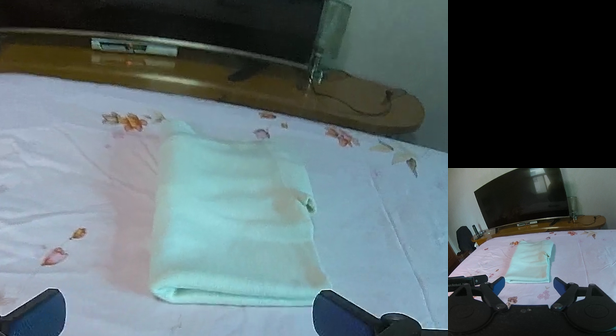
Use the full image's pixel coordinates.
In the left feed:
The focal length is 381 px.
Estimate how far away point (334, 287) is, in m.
0.384
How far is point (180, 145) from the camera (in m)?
0.475
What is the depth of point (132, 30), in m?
1.056
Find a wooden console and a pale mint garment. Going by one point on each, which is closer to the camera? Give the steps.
Wooden console: at (191, 75), depth ~ 103.7 cm
Pale mint garment: at (234, 227), depth ~ 40.2 cm
Depths: 40.2 < 103.7
Closer to the camera: pale mint garment
